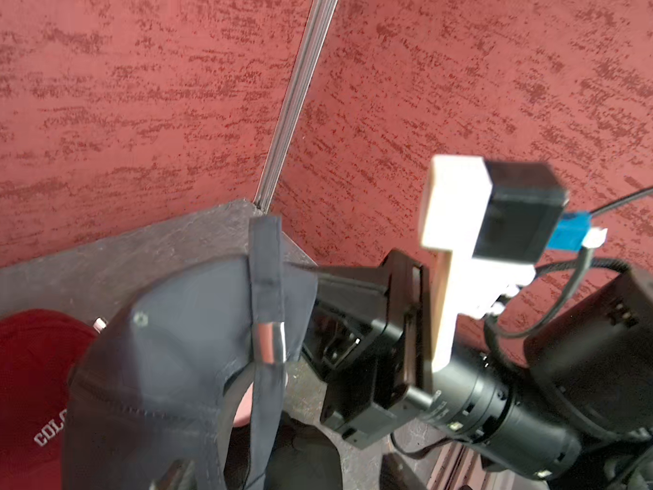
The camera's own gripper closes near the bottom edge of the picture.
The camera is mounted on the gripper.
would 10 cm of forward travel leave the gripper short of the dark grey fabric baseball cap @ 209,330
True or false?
false

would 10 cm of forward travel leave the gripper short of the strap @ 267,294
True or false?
false

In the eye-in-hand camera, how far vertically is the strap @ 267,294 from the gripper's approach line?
up 1.0 cm

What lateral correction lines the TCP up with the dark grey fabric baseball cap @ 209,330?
left 3.7 cm

